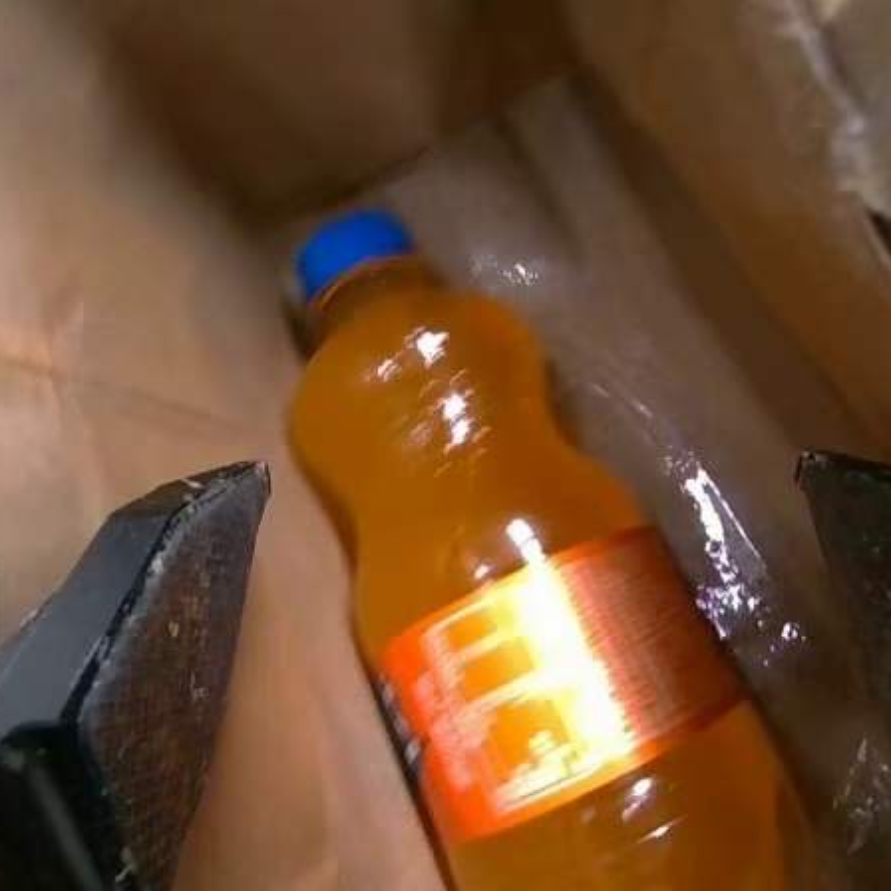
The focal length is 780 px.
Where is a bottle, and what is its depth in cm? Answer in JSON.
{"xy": [591, 752], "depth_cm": 11.1}
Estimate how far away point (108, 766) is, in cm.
6.0
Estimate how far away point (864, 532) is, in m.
0.083
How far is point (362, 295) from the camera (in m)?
0.151
